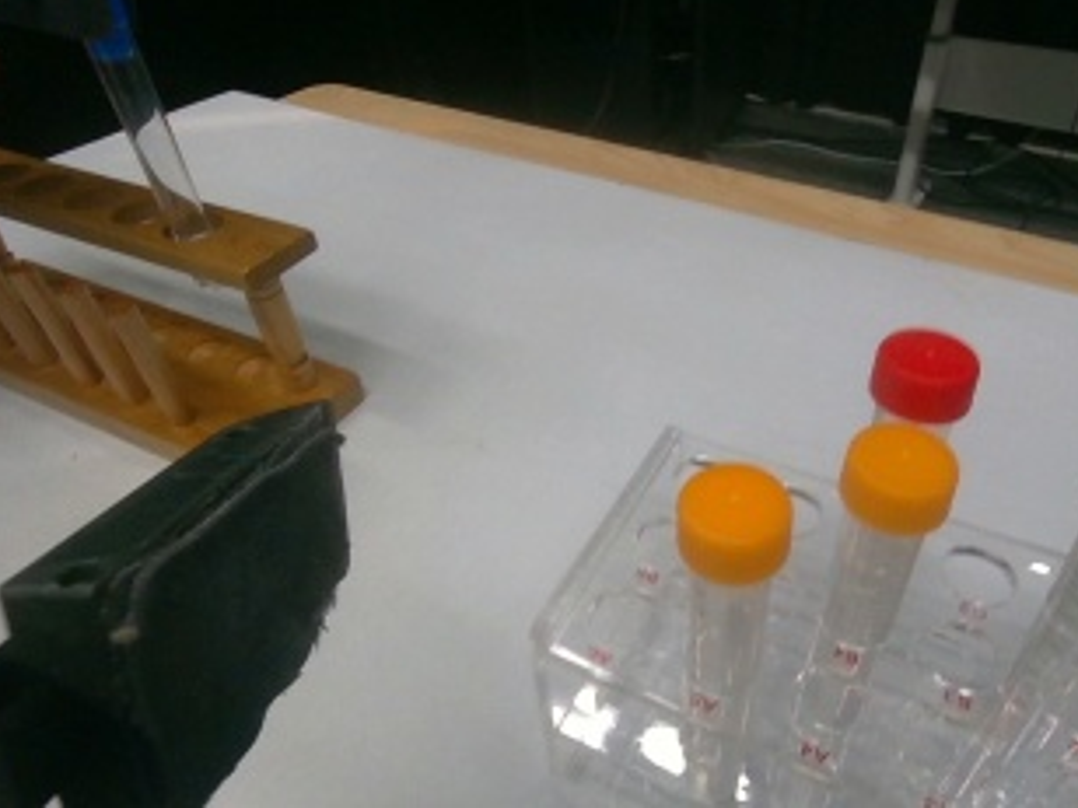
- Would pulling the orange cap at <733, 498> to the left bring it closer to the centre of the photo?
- yes
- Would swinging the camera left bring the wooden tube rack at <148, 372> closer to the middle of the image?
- yes
